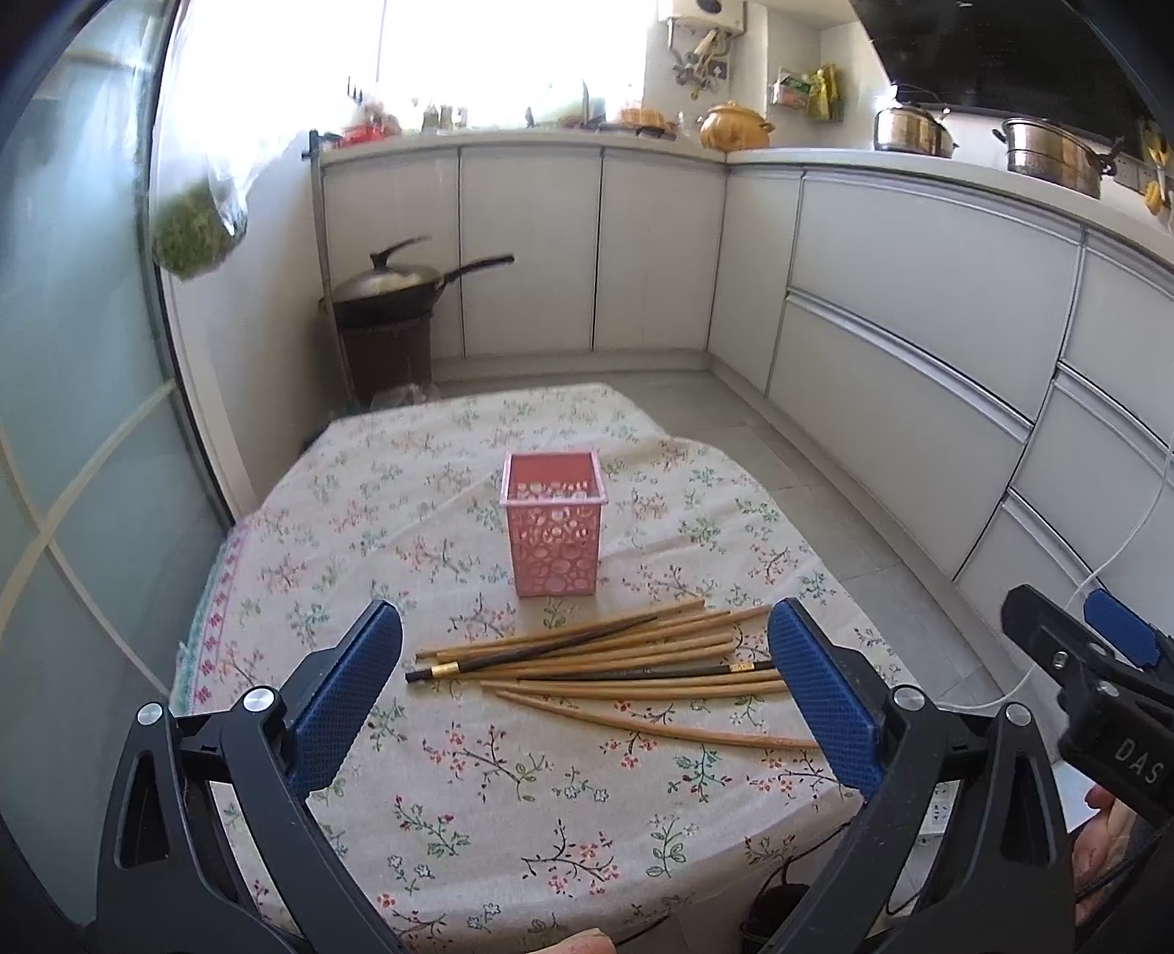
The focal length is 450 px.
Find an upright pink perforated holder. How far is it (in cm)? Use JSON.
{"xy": [554, 533], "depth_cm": 33.5}
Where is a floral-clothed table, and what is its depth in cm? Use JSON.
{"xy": [470, 800], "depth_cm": 22.4}
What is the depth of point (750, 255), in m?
1.127
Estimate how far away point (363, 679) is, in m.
0.083
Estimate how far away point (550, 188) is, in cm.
107.6
